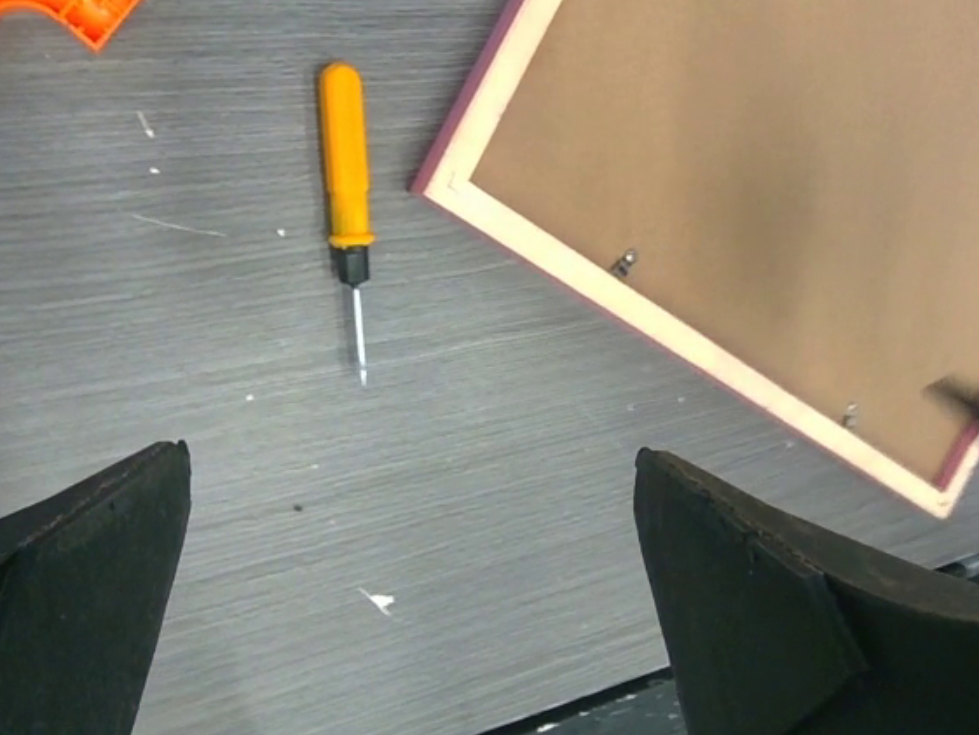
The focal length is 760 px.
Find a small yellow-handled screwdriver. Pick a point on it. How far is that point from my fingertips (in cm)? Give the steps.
Where the fingertips would meet: pixel (409, 456), depth ~ 14.9 cm
Small yellow-handled screwdriver: pixel (342, 103), depth ~ 30.6 cm
Forward = object depth - fingertip depth = 30.6 - 14.9 = 15.7 cm
Right of the fingertips ~ -2.9 cm
Down from the fingertips ~ -12.4 cm
Distance = sqrt(forward**2 + right**2 + down**2) = sqrt(15.7**2 + (-2.9)**2 + (-12.4)**2) = 20.2 cm
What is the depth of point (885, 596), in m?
0.07
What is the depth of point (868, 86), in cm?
42.0
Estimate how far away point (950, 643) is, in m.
0.06
